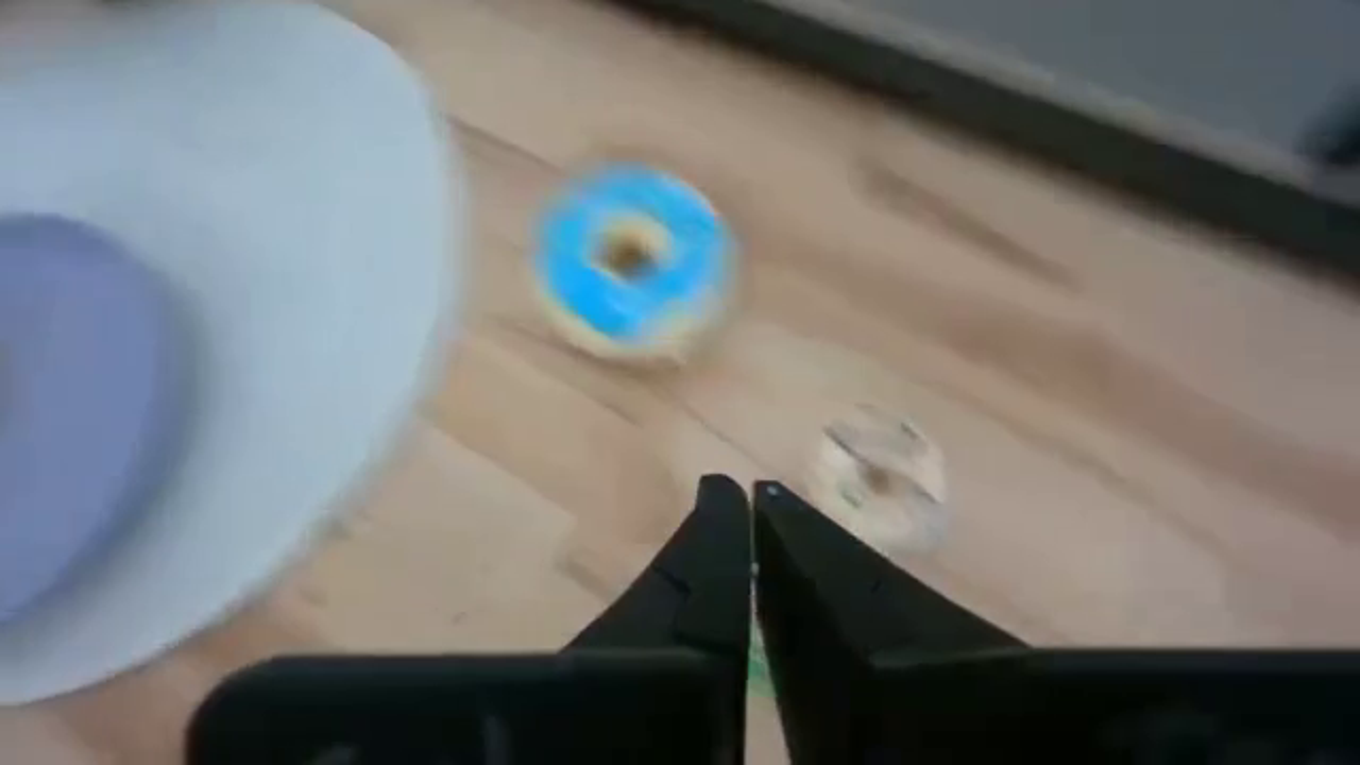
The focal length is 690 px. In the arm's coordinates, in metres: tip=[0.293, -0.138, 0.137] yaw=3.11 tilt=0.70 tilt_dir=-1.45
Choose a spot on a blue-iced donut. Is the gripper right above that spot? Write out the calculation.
Blue-iced donut: at (634, 236)
Where the gripper would land: (762, 572)
Error right in the image ≈ -0.045 m
Error up in the image ≈ 0.128 m
Image right, in the arm's axes = (cos(yaw), sin(yaw)) = (cos(3.11), sin(3.11)) = (-1.000, 0.032)
Image up, in the arm's axes = (-sin(yaw), cos(yaw)) = (-0.032, -1.000)
Move = error right × image right + error up × image up = -0.045 × (-1.000, 0.032) + 0.128 × (-0.032, -1.000) = (0.041, -0.129) m
New position = tip + move = (0.293, -0.138) + (0.041, -0.129) = (0.334, -0.267) m
Length of the move = √(0.041² + (-0.129)²) = 0.135 m
Lined up (within 0.02 m)? 0.135 ≥ 0.02, so no
